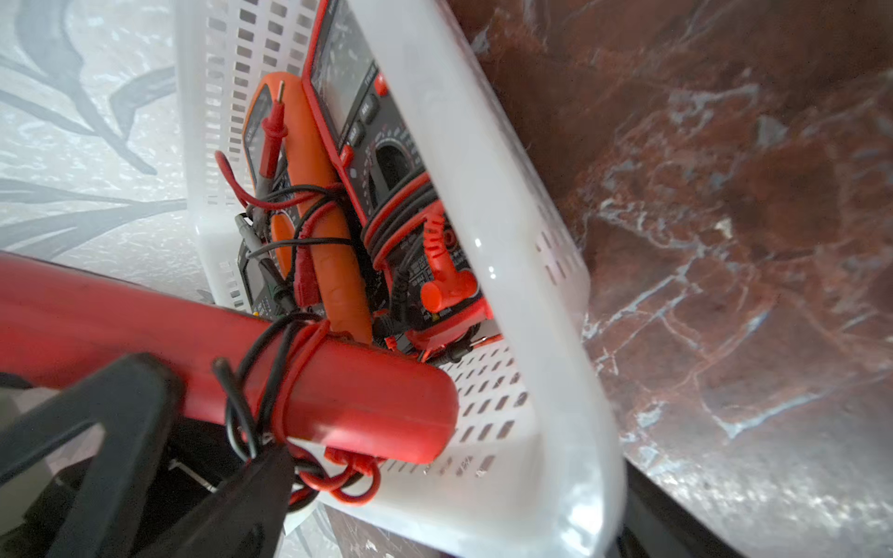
Question: Locate the red-cased multimeter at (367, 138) in 3D relative to the camera. Output x, y, z in mm, where the axes are x forward, y left, z up.
Answer: (151, 33, 64)

